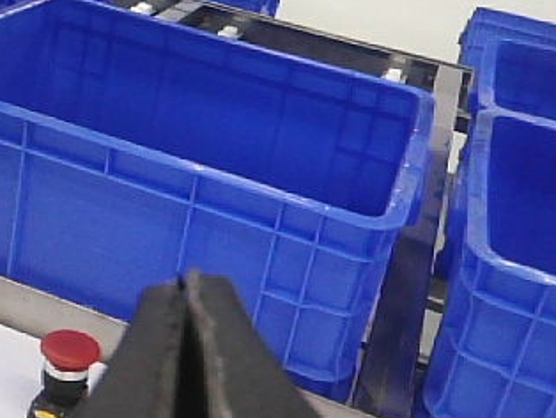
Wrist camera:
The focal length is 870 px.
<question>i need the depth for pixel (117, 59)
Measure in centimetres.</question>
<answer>92.7 cm, roughly.</answer>
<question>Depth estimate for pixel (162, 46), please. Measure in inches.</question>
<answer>Somewhere near 35.9 in.</answer>
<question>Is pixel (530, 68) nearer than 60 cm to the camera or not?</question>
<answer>Nope</answer>
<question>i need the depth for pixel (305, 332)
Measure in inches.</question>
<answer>Looks like 25.8 in.</answer>
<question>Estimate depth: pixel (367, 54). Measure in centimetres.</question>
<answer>Maybe 154.0 cm.</answer>
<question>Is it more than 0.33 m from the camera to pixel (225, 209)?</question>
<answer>Yep</answer>
